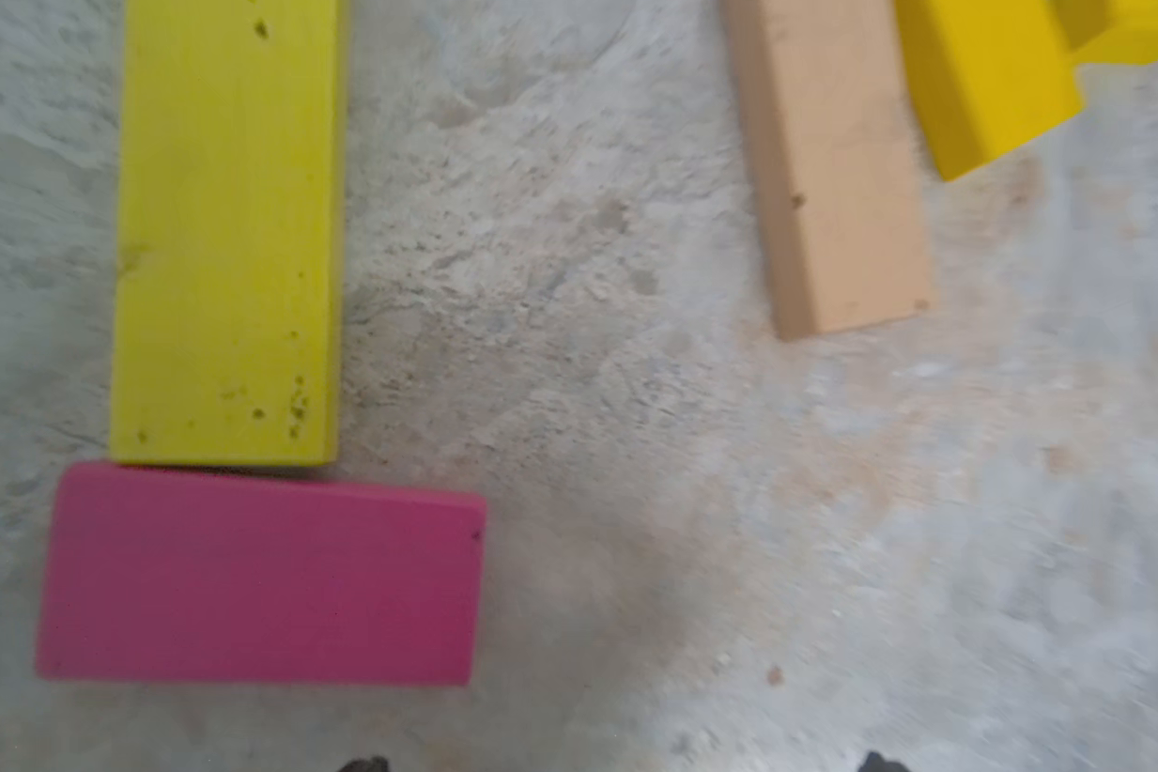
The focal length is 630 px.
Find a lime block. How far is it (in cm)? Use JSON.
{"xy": [230, 149], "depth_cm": 9.0}
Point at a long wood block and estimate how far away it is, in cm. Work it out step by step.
Pixel: (825, 89)
Edge pixels: (736, 92), (900, 65)
Span in the image = √((900 - 736)² + (92 - 65)²) = 166 px
Actual span ≈ 3.1 cm
Distance = focal length · actual span / span in the image = 630 · 3.1 / 166 = 11.8 cm
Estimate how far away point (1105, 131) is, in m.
0.148
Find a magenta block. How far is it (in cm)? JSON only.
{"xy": [256, 576], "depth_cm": 9.0}
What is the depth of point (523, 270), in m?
0.112
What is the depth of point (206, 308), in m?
0.089
